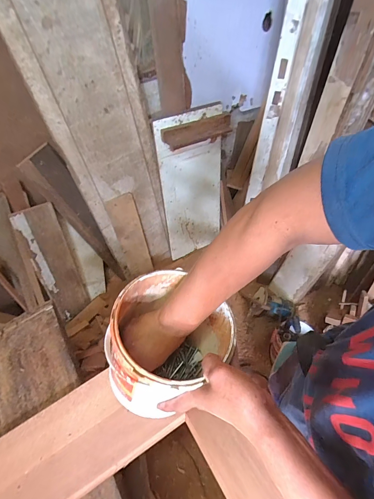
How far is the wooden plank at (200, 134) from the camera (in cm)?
138.2
